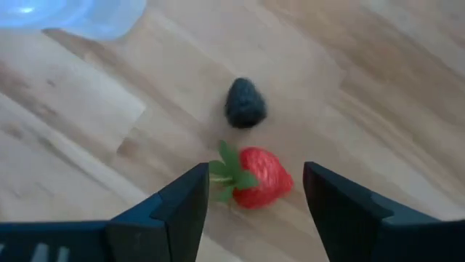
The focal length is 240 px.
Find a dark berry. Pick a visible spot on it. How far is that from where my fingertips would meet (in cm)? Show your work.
Where the fingertips would meet: pixel (260, 172), depth ≈ 10.9 cm
Dark berry: pixel (245, 105), depth ≈ 12.2 cm
Forward = object depth - fingertip depth = 12.2 - 10.9 = 1.3 cm
Right of the fingertips ≈ -0.6 cm
Down from the fingertips ≈ -3.2 cm
Straight-line distance = √(forward² + right² + down²) = √(1.3² + (-0.6)² + (-3.2)²) = 3.5 cm
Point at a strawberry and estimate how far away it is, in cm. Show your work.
Pixel: (252, 175)
Opposite edges: (241, 206), (259, 148)
Size in the image = √((259 - 241)² + (206 - 148)²) = 61 px
Physical size ≈ 3.4 cm
Depth = focal length · physical size / size in the image = 240 · 3.4 / 61 = 13.4 cm
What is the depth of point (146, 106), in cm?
14.6
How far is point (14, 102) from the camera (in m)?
0.147
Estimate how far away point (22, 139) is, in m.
0.147
